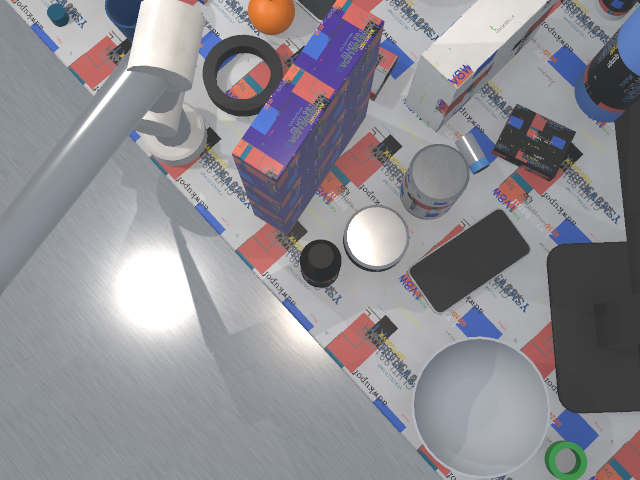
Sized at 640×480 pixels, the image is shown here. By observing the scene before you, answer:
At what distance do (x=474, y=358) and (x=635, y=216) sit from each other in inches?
10.33

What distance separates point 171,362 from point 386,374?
2.829ft

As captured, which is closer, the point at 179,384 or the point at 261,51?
the point at 261,51

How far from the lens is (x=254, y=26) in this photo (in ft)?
3.461

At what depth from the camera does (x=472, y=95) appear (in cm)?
105.6

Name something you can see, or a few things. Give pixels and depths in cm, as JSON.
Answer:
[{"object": "battery", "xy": [472, 153], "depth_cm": 103.0}, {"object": "box", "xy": [533, 142], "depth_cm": 103.2}]

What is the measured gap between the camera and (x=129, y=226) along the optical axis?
5.915ft

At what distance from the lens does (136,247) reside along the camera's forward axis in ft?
5.887

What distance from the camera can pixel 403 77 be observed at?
3.524 ft

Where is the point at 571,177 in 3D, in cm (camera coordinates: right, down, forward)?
(34.1, -8.5, 105.1)

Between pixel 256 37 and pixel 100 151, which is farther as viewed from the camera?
pixel 256 37

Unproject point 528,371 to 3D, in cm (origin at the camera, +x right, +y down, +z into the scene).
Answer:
(25.8, 16.3, 96.1)

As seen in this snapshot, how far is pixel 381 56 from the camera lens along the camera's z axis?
105.0cm

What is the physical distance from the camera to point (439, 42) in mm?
907

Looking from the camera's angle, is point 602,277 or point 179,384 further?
point 179,384

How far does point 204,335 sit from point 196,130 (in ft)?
2.716

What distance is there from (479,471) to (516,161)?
404 millimetres

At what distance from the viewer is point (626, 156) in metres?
0.957
